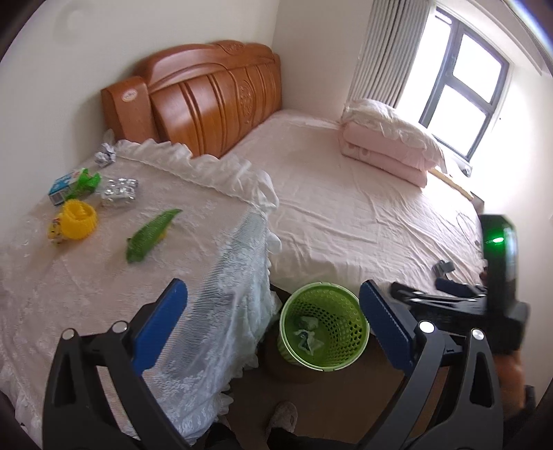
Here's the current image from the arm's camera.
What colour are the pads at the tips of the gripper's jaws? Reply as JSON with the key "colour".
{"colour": "blue"}

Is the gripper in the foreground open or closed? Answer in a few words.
It is open.

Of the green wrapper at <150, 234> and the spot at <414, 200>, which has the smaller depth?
the green wrapper at <150, 234>

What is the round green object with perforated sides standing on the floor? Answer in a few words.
A plastic basket

